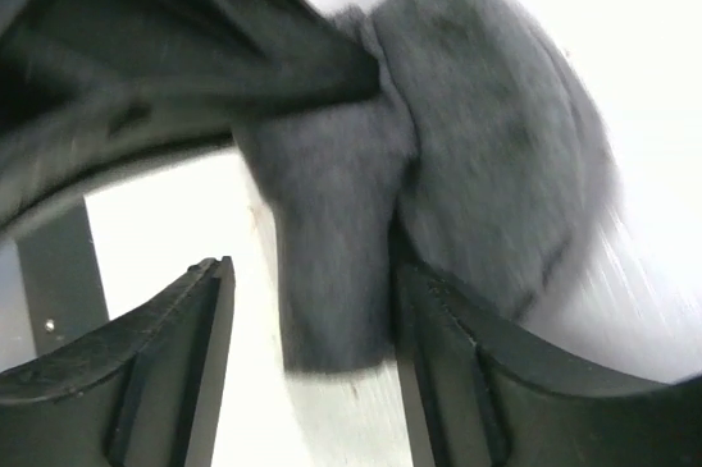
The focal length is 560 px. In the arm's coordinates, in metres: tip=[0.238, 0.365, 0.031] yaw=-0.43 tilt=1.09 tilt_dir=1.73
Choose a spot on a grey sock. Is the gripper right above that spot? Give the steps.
Grey sock: pixel (463, 150)
Spot straight below the gripper: (309, 269)
Gap right in the picture: about 0.037 m
Gap up in the picture: about 0.031 m
Picture right, in the arm's axes = (cos(yaw), sin(yaw)) = (cos(-0.43), sin(-0.43)) = (0.909, -0.417)
Picture up, in the arm's axes = (-sin(yaw), cos(yaw)) = (0.417, 0.909)
Move = gap right * picture right + gap up * picture up = 0.037 * (0.909, -0.417) + 0.031 * (0.417, 0.909) = (0.047, 0.013) m
New position = tip + move = (0.238, 0.365) + (0.047, 0.013) = (0.285, 0.378) m
Length of the move = sqrt(0.047^2 + 0.013^2) = 0.049 m
Lined up (within 0.02 m)? 0.049 >= 0.02, so no
